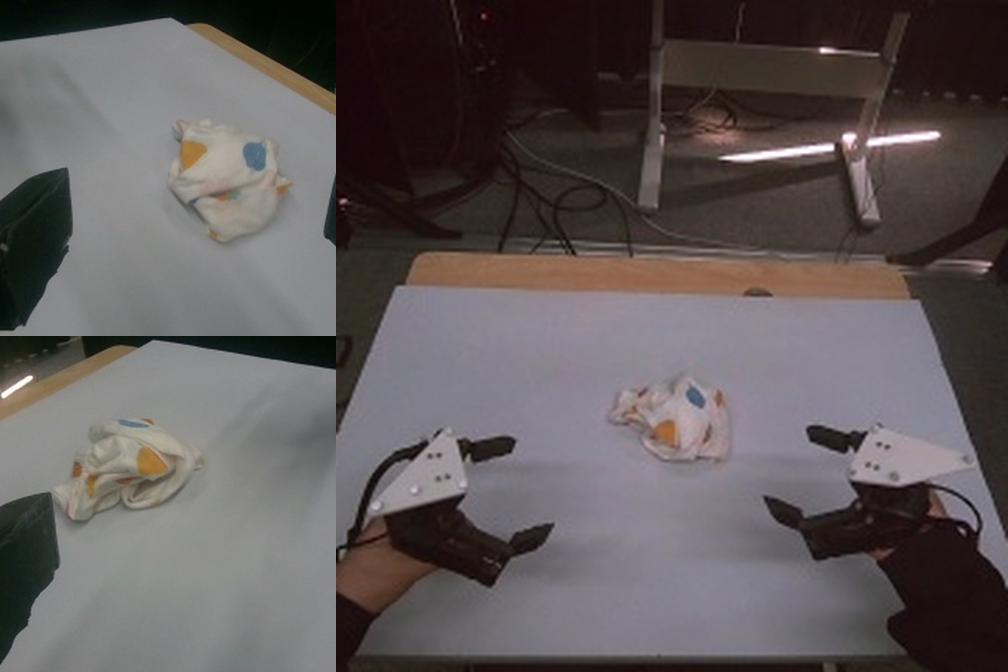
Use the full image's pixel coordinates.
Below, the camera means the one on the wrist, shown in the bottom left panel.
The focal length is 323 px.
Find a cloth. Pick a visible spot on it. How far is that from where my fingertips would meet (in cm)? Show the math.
Where the fingertips would meet: pixel (212, 516), depth: about 11.4 cm
Cloth: pixel (125, 468), depth: about 27.6 cm
Forward = object depth - fingertip depth = 27.6 - 11.4 = 16.2 cm
Right of the fingertips: about -6.1 cm
Down from the fingertips: about -3.0 cm
Total distance = sqrt(forward^2 + right^2 + down^2) = sqrt(16.2^2 + (-6.1)^2 + (-3.0)^2) = 17.6 cm
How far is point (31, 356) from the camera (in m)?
2.161
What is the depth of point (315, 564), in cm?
25.1
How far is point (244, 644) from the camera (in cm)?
20.7
